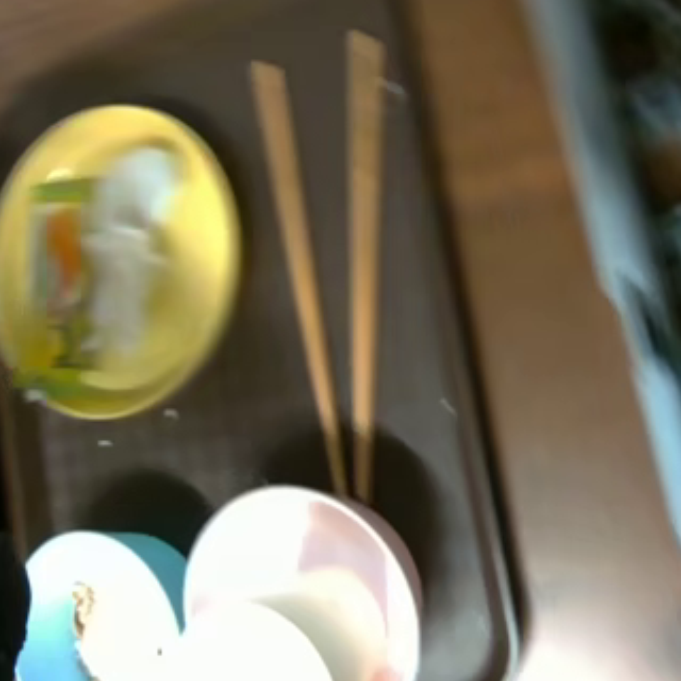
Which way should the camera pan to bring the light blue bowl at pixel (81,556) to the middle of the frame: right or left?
left

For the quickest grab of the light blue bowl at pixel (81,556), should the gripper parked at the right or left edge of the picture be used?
left

